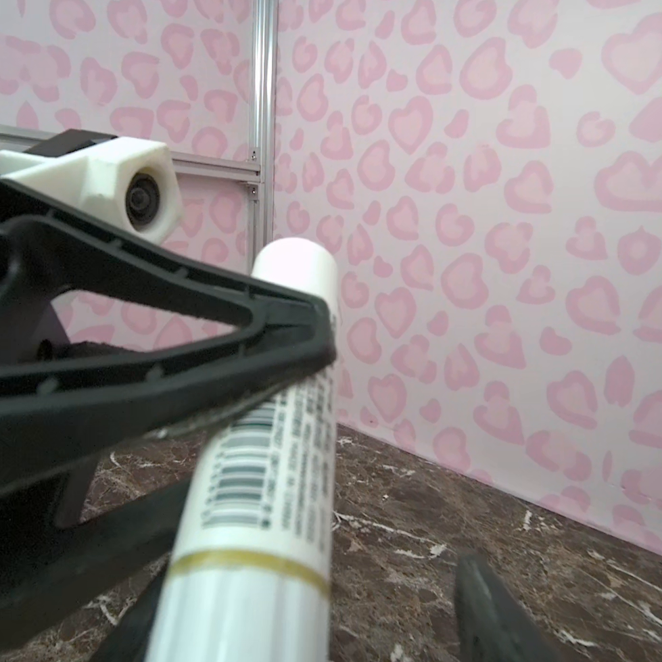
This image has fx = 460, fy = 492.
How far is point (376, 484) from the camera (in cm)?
58.1
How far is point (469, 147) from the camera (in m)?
0.629
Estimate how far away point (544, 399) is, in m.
0.579
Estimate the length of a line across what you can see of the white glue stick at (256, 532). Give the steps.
Physical size ≈ 2.3 cm
Edges: (178, 529), (330, 535)
Size in pixels = sqrt((330 - 178)^2 + (535 - 529)^2) = 152 px
